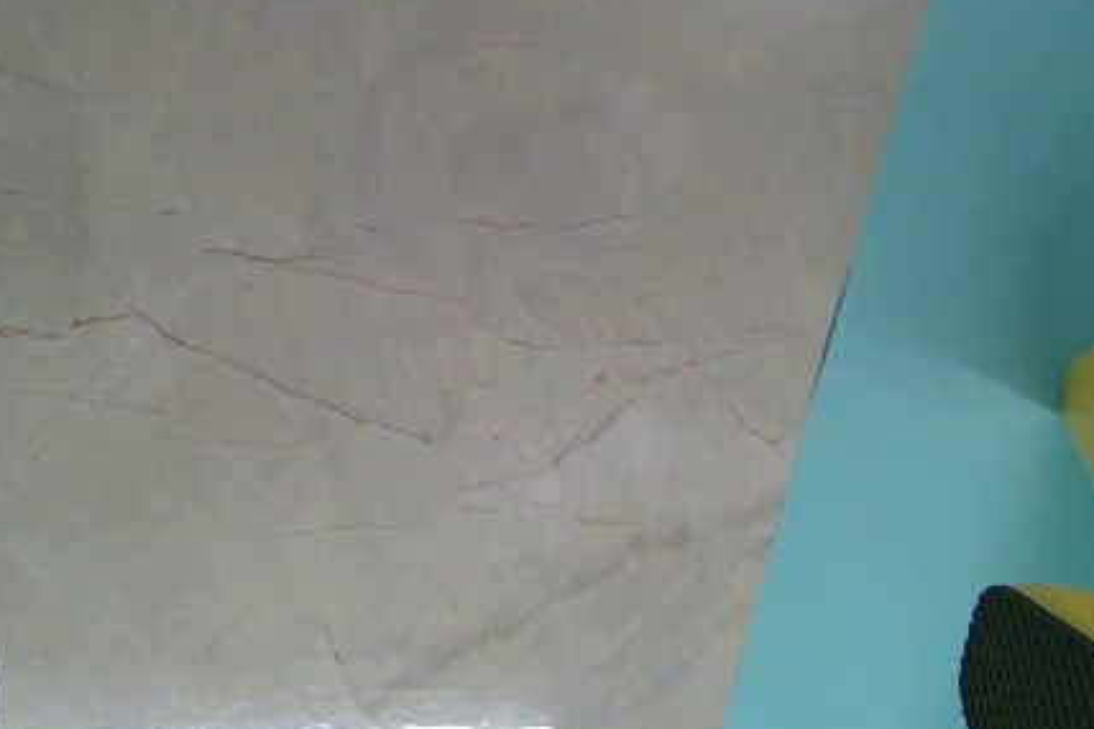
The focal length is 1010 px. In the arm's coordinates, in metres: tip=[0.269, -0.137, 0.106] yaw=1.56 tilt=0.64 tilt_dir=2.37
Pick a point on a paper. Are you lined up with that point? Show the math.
Paper: at (990, 487)
Where the gripper would land, going straight down: (231, 460)
Error right in the image: about 0.188 m
Error up in the image: about -0.024 m
Image right, in the arm's axes = (cos(yaw), sin(yaw)) = (cos(1.56), sin(1.56)) = (0.011, 1.000)
Image up, in the arm's axes = (-sin(yaw), cos(yaw)) = (-1.000, 0.011)
Move = error right * image right + error up * image up = 0.188 * (0.011, 1.000) + (-0.024) * (-1.000, 0.011) = (0.026, 0.188) m
New position = tip + move = (0.269, -0.137) + (0.026, 0.188) = (0.295, 0.051) m
Distance to move = sqrt(0.026^2 + 0.188^2) = 0.190 m
Lined up (within 0.02 m)? 0.190 >= 0.02, so no
